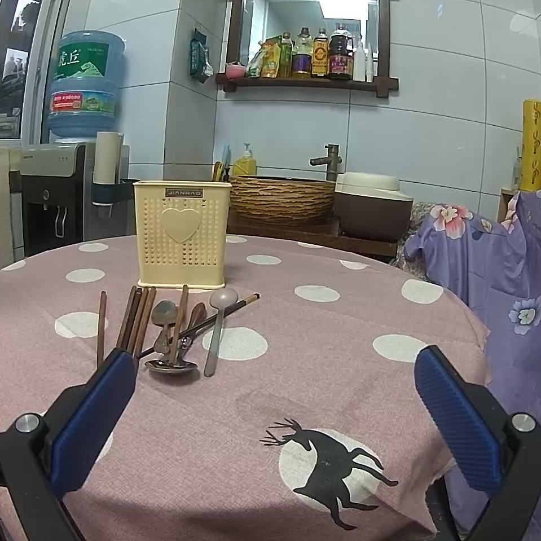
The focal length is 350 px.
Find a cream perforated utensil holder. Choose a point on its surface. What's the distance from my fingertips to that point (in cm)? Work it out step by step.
Where the fingertips would meet: at (276, 347), depth ≈ 12.9 cm
Cream perforated utensil holder: at (183, 218), depth ≈ 48.5 cm
Ahead = object depth - fingertip depth = 48.5 - 12.9 = 35.6 cm
Right of the fingertips ≈ -13.1 cm
Down from the fingertips ≈ -8.4 cm
Distance = √(ahead² + right² + down²) = √(35.6² + (-13.1)² + (-8.4)²) = 38.9 cm
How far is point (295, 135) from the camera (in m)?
1.424
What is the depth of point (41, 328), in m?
0.333
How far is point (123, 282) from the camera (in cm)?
51.1
